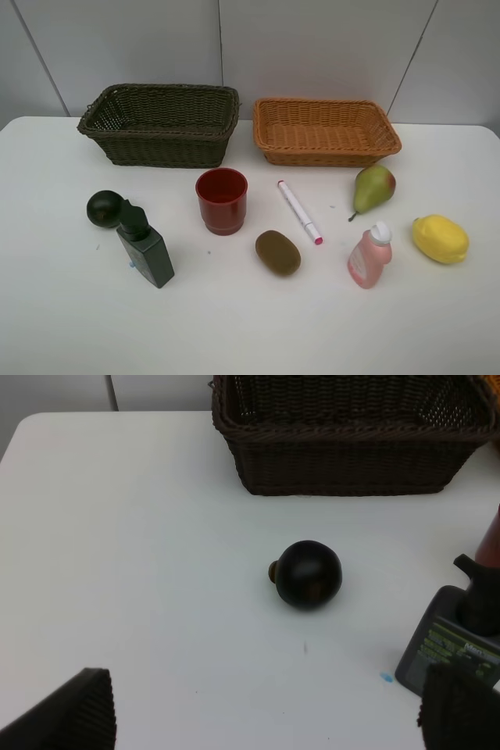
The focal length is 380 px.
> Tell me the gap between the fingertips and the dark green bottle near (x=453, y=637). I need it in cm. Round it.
23 cm
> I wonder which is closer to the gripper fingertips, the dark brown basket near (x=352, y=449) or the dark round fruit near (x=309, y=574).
The dark round fruit
